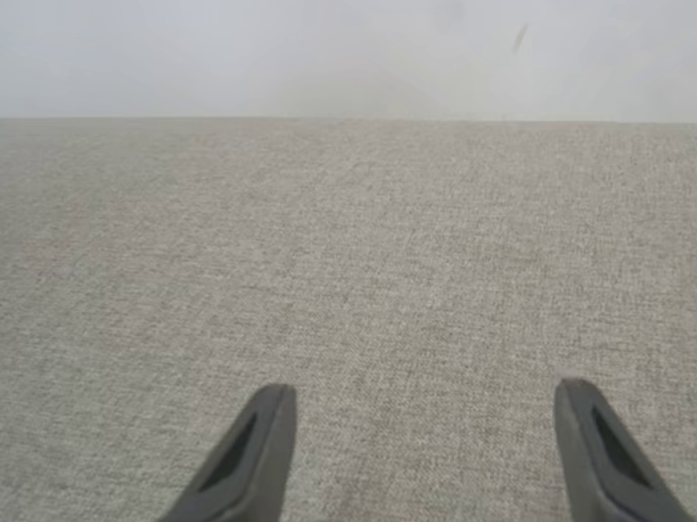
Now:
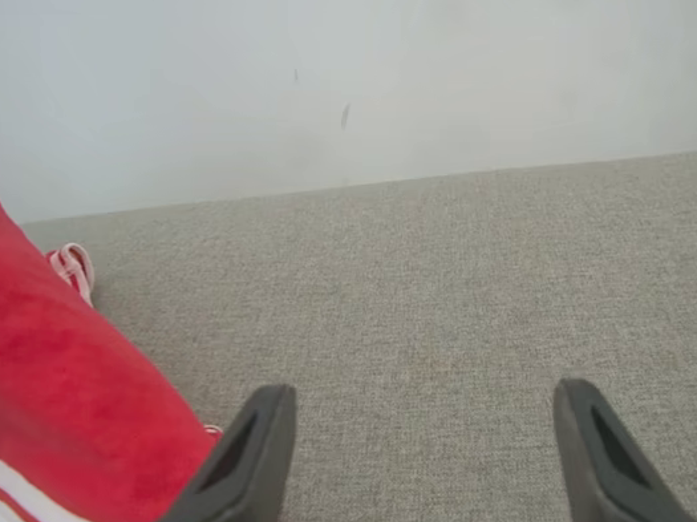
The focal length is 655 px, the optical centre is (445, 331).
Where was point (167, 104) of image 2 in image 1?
[319, 2]
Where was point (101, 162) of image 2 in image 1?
[238, 62]
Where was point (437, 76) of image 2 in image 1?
[642, 0]
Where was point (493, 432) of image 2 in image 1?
out of view
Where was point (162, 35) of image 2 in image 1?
out of view
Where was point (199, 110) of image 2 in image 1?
[354, 14]
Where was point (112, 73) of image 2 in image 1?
out of view
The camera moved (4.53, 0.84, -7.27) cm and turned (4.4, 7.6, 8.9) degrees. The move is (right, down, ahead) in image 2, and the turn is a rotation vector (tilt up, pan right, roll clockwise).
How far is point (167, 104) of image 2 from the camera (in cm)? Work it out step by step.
Same point in image 1: (319, 2)
Lens distortion: small
With the camera's turn undone = (319, 2) rotated by (-4.4, -7.6, -8.9) degrees = (186, 81)
Parallax in y = 81 - 104 = -23 px
Pixels from centre = 81 - 331 = -250 px
Depth = (focal length · move down - pixels from centre · move ahead) / parallax = (655 · 0.84 - (-250) · (-7.27)) / (-23) = (550.2 - 1817.5) / (-23) = -1267.3 / (-23) = 55.1 cm
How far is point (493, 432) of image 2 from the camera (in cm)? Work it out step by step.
Same point in image 1: out of view, so can't triangulate
Depth by eye ≈ 20.8 cm
